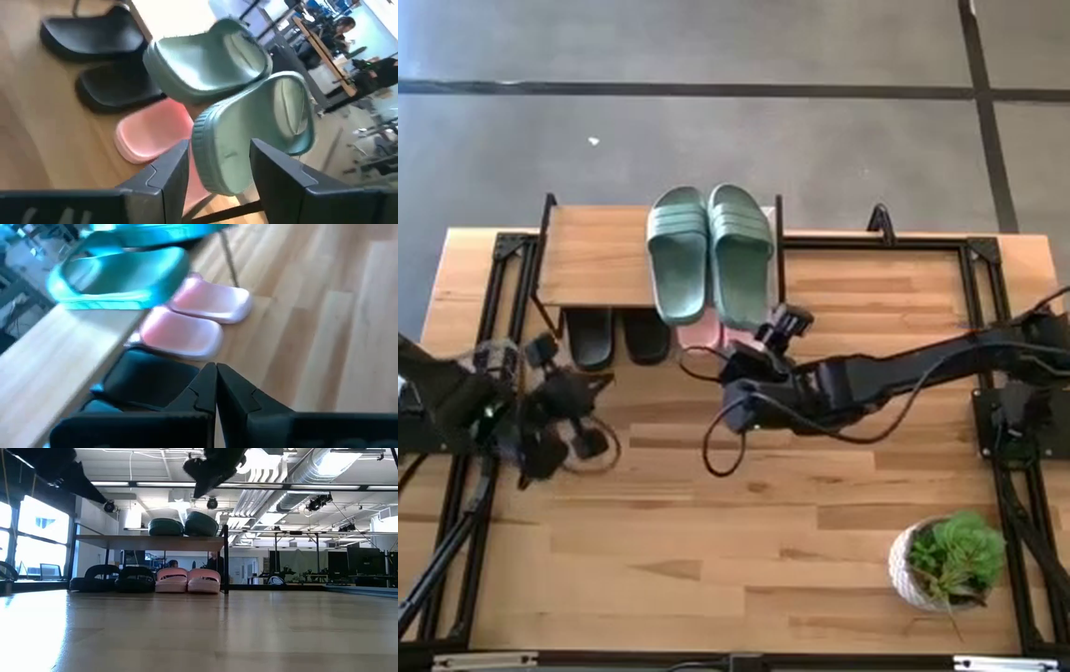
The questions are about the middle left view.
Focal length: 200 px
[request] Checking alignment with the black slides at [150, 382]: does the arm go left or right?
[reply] left
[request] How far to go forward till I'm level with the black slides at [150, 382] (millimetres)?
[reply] roughly 185 mm
